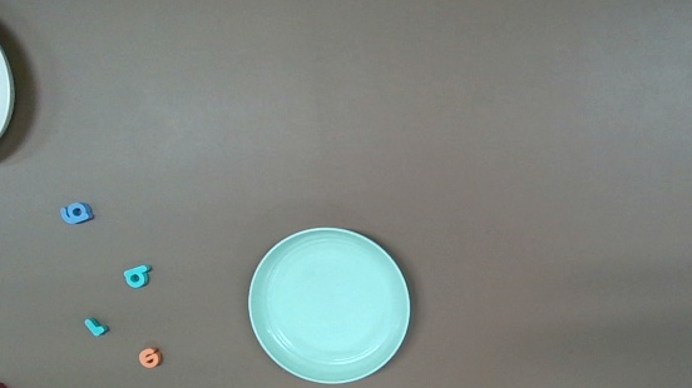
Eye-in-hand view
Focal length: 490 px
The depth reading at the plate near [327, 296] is 611 mm.
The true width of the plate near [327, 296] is 198 mm.
